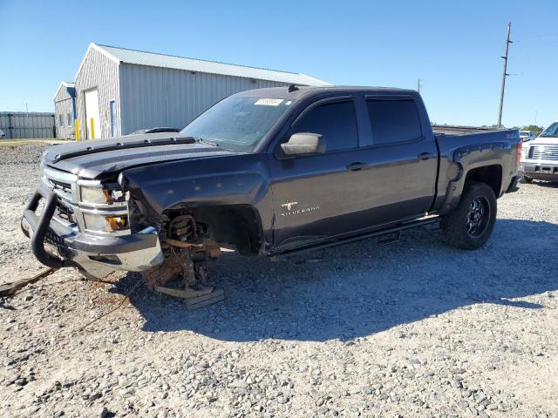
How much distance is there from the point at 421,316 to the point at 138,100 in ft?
63.8

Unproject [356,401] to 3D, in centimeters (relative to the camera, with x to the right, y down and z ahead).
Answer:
(48, 119, 292)

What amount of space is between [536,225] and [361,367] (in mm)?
5813

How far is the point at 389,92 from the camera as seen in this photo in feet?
17.5

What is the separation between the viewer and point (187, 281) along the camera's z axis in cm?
413

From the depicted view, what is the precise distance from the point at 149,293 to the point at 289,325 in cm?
141

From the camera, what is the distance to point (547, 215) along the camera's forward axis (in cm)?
855

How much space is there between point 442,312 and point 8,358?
11.5 feet

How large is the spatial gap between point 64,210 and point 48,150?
83 cm

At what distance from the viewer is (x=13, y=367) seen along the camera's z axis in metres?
3.20

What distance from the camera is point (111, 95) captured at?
72.5 ft

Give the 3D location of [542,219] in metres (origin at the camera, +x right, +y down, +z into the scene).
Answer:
(4.56, 0.19, 8.17)

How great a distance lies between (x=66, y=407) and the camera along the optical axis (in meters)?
2.78

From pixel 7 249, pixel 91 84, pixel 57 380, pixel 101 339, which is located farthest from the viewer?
pixel 91 84

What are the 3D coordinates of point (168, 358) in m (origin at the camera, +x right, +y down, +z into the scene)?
(-0.78, 1.06, 3.35)

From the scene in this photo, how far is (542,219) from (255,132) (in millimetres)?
6221

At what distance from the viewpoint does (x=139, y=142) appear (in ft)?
14.0

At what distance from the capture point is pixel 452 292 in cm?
476

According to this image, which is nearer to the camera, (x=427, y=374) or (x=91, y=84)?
(x=427, y=374)

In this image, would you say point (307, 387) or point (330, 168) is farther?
point (330, 168)

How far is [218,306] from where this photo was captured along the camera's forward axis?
4.20 m

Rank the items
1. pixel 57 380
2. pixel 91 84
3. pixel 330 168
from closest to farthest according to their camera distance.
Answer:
pixel 57 380 < pixel 330 168 < pixel 91 84

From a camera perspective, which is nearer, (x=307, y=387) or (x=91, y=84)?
(x=307, y=387)
